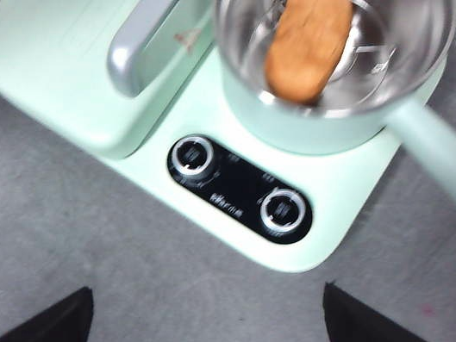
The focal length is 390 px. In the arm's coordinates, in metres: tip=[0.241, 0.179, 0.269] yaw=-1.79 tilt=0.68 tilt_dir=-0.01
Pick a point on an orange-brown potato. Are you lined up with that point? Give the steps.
Orange-brown potato: pixel (307, 44)
Going straight down, the gripper lands at: (250, 314)
Gap right in the image: about 0.047 m
Gap up in the image: about 0.165 m
Image right, in the arm's axes = (cos(yaw), sin(yaw)) = (cos(-1.79), sin(-1.79)) = (-0.217, -0.976)
Image up, in the arm's axes = (-sin(yaw), cos(yaw)) = (0.976, -0.217)
Move = gap right * image right + gap up * image up = 0.047 * (-0.217, -0.976) + 0.165 * (0.976, -0.217) = (0.151, -0.082) m
New position = tip + move = (0.241, 0.179) + (0.151, -0.082) = (0.392, 0.097) m
Length of the move = sqrt(0.151^2 + (-0.082)^2) = 0.172 m
Lined up (within 0.02 m)? 0.172 >= 0.02, so no
